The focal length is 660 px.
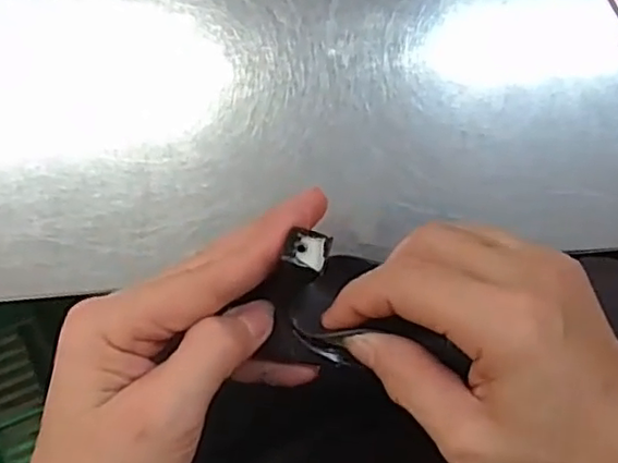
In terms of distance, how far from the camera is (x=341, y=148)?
0.37 m

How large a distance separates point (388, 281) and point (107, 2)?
25.5 centimetres

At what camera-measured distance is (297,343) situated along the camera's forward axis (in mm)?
265

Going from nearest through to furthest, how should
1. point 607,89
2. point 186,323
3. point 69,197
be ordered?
point 186,323 → point 607,89 → point 69,197

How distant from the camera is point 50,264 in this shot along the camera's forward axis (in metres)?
0.39

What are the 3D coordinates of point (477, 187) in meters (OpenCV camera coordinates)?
(0.094, -0.024, 0.356)

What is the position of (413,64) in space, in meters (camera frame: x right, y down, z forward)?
(0.059, -0.092, 0.364)

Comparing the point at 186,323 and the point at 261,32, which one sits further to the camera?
the point at 261,32

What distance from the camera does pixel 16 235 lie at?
389 millimetres

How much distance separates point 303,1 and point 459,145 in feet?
0.38

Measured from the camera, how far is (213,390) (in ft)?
0.78

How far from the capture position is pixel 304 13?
37.4 centimetres

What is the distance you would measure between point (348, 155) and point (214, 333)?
6.32 inches

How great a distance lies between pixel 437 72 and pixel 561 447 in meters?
0.23

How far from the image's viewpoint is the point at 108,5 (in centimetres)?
39.0

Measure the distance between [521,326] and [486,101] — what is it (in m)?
0.19

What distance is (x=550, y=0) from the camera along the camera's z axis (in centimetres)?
35.9

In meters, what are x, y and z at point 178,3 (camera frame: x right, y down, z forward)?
(-0.069, -0.124, 0.383)

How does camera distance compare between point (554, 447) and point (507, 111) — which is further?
point (507, 111)

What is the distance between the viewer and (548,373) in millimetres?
200

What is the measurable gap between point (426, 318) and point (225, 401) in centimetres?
22.4

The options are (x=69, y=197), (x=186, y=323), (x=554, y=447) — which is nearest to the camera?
(x=554, y=447)

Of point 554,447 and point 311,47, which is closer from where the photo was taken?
point 554,447
